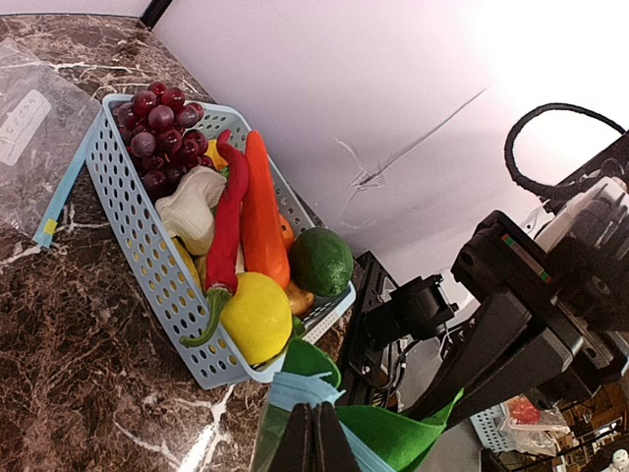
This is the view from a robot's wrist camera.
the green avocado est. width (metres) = 0.071
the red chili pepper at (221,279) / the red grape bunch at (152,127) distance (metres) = 0.130
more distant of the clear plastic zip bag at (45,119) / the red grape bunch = clear plastic zip bag
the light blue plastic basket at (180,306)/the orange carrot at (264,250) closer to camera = light blue plastic basket
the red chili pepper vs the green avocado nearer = red chili pepper
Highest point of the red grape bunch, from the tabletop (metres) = 0.137
